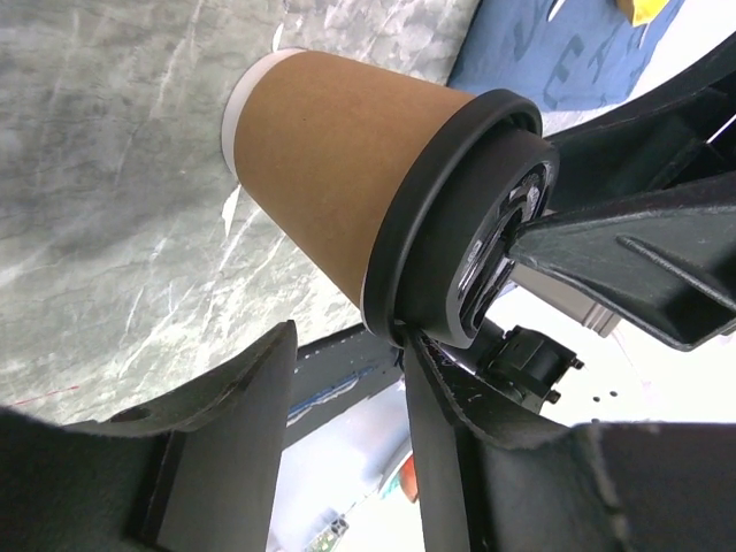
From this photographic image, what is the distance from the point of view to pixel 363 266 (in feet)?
0.400

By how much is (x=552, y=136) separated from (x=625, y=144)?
0.088 feet

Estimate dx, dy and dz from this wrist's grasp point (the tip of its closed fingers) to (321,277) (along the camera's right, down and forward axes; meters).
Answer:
(-0.023, -0.018, 0.139)

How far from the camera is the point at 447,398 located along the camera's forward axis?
8.5cm

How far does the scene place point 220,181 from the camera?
18.5 centimetres

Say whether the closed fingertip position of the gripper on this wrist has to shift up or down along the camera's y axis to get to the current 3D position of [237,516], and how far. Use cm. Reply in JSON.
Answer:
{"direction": "down", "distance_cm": 2.8}

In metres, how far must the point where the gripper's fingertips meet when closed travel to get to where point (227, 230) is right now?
0.088

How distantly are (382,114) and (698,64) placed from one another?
0.131 metres

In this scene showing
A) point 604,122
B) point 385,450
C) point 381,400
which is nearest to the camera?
point 604,122

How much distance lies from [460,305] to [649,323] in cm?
8.1

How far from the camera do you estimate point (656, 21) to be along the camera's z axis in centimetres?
51.5

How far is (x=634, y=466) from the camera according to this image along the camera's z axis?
0.102ft

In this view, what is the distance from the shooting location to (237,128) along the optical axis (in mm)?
163

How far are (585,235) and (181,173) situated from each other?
145mm

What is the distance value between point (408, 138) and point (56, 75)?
0.098 m

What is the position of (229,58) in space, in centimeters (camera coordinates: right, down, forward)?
(-4.8, -7.8, 15.7)

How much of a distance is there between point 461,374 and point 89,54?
13.2 cm

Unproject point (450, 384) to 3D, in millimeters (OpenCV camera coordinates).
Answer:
(17, 22, 92)

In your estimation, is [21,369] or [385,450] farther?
[385,450]

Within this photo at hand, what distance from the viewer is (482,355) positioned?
506 mm

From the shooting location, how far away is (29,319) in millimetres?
156

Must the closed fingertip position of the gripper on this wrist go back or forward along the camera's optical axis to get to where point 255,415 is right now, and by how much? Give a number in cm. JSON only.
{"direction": "back", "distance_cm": 5.1}

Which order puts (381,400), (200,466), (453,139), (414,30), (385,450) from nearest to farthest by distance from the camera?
(200,466), (453,139), (414,30), (381,400), (385,450)

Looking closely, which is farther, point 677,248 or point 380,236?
point 677,248

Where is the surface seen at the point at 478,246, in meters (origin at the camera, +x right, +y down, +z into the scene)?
(0.031, -0.009, 0.122)

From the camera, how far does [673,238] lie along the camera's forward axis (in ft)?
0.471

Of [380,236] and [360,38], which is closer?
[380,236]
